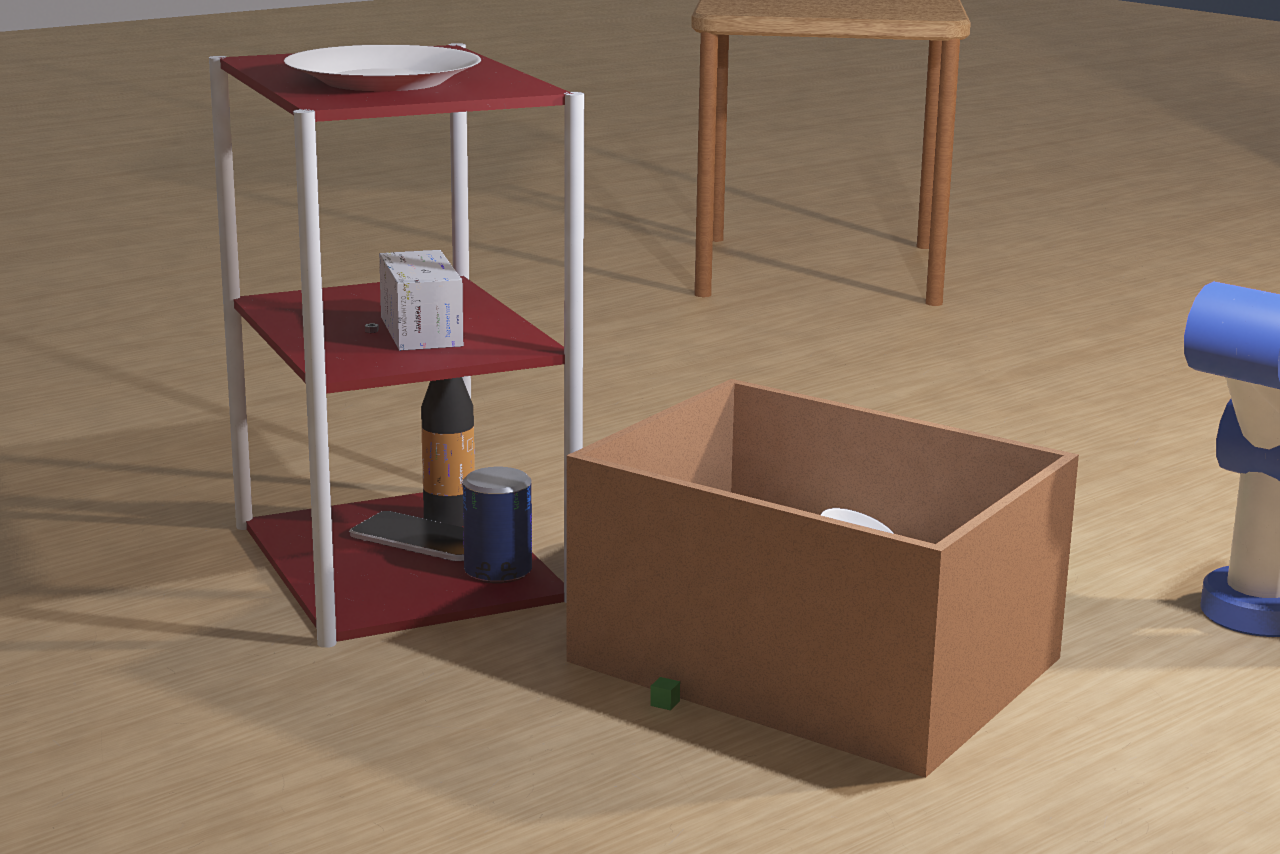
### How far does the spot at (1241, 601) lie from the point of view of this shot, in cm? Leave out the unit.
207

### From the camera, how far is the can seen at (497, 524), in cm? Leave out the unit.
212

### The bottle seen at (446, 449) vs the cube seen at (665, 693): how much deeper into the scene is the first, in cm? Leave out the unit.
37

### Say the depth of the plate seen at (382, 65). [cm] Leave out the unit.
206

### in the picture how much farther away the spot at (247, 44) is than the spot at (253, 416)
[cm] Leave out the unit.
312

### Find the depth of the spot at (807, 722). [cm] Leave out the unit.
184

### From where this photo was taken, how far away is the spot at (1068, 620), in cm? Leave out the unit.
210

